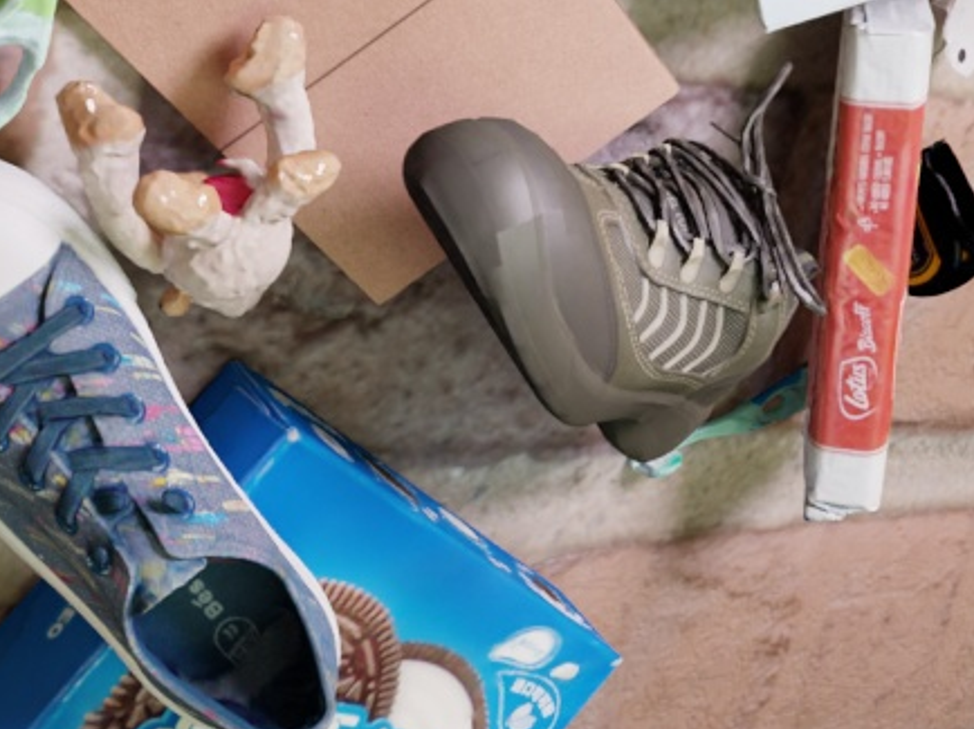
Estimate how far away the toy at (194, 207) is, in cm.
68.8
